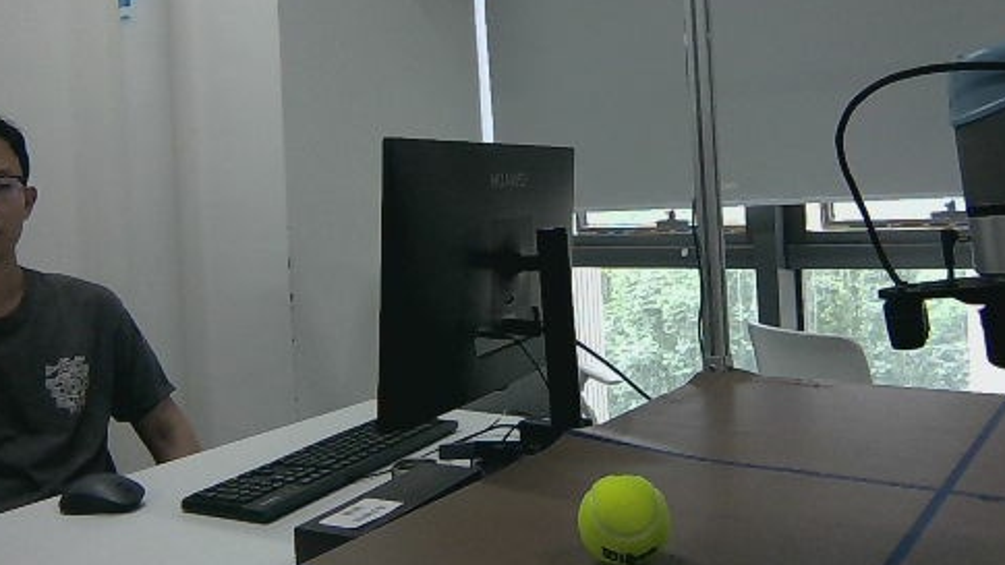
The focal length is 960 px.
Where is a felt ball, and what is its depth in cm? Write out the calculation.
Position in the image: (624, 520)
Endpoints: (579, 521), (670, 521)
Size in pixels = 670 - 579 = 91 px
Real size ≈ 6.7 cm
Depth = focal length * real size / size in pixels = 960 * 6.7 / 91 = 70.7 cm
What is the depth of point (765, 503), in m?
0.839
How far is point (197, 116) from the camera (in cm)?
243.4
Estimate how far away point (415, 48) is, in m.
2.701
